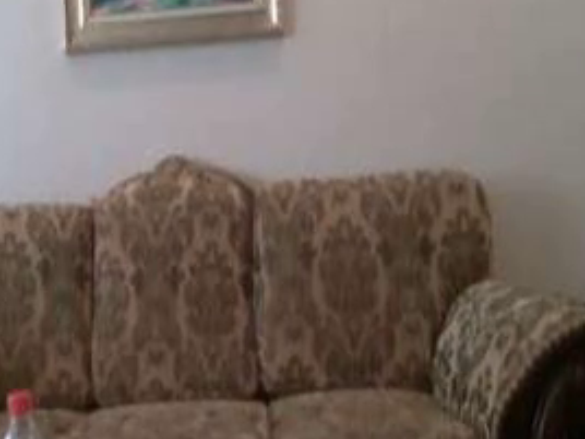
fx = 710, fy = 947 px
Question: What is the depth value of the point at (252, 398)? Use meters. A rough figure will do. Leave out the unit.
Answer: 2.2

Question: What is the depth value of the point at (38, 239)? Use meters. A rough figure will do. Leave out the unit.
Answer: 2.3

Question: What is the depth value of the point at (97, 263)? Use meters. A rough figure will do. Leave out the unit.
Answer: 2.3

